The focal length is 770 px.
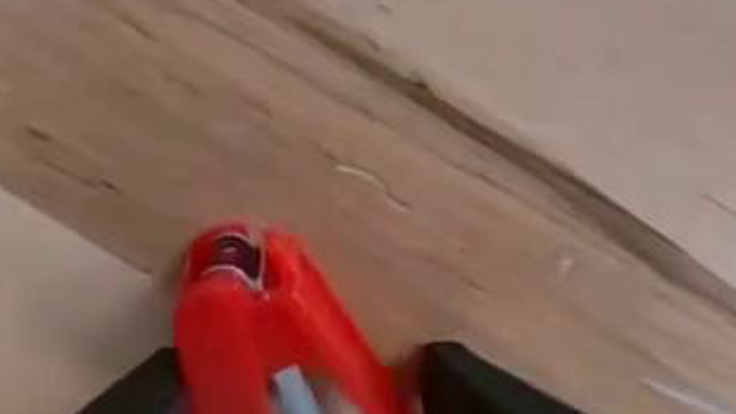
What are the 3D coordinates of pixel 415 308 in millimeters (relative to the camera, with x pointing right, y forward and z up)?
(5, 94, -12)

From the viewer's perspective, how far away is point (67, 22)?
0.079 meters

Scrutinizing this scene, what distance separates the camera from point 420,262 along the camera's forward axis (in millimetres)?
92

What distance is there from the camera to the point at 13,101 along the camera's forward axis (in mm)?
82

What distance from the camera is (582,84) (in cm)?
8.4

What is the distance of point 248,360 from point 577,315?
3.9 centimetres

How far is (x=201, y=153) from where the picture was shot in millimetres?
85

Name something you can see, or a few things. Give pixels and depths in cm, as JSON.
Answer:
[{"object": "small red plastic staple remover", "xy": [267, 374], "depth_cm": 8.8}]

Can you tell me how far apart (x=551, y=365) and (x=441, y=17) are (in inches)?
1.77

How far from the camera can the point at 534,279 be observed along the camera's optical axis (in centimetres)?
9.3

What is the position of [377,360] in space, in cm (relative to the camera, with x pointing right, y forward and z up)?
(0.1, 9.7, -1.9)

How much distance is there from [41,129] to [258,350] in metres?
0.035

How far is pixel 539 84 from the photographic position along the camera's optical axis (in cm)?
8.4

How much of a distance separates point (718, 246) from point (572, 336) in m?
0.019

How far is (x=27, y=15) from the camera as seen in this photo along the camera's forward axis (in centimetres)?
7.8
